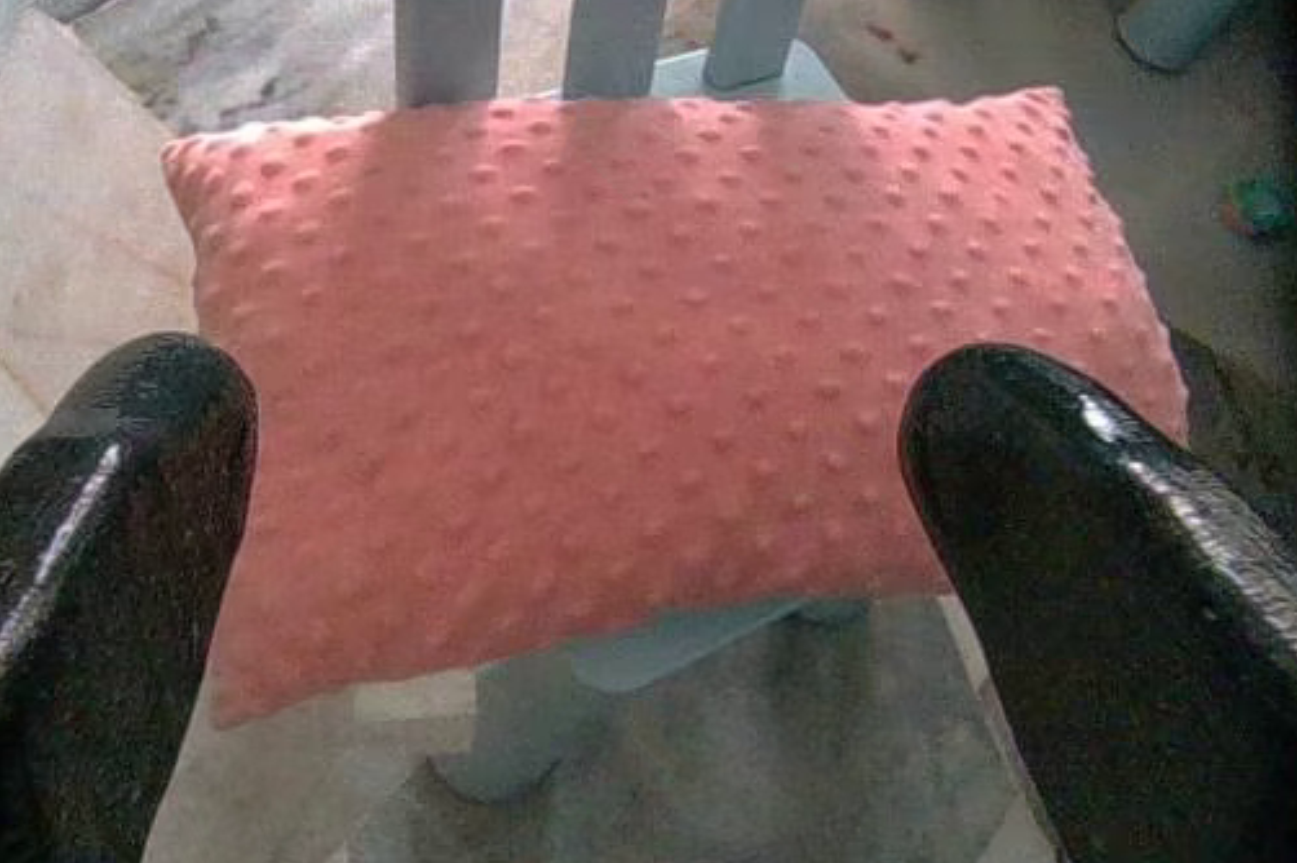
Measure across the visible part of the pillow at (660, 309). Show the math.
Actual span: about 21.0 cm
Opposite edges: (623, 105), (714, 603)
Span in pixels = sqrt((714 - 623)^2 + (603 - 105)^2) = 506 px
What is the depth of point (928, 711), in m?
0.745
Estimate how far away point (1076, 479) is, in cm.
7.7
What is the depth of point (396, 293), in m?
0.382
